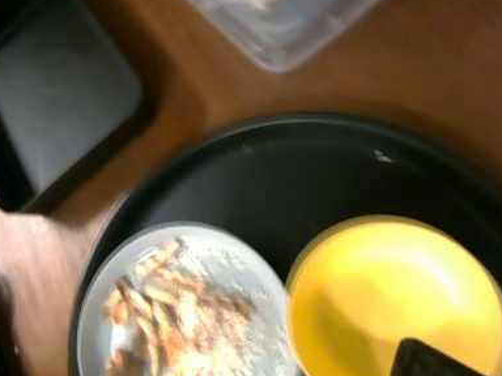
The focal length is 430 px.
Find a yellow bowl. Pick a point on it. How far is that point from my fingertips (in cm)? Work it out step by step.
Where the fingertips would meet: at (187, 359), depth ≈ 9.5 cm
Yellow bowl: at (388, 283), depth ≈ 27.3 cm
Forward = object depth - fingertip depth = 27.3 - 9.5 = 17.8 cm
Right of the fingertips ≈ 13.0 cm
Down from the fingertips ≈ 1.7 cm
Straight-line distance = √(forward² + right² + down²) = √(17.8² + 13.0² + 1.7²) = 22.1 cm
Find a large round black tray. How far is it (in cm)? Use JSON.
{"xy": [289, 174], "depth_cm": 33.4}
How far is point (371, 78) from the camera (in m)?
0.323
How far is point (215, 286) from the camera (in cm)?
33.5
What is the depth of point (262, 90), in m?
0.360
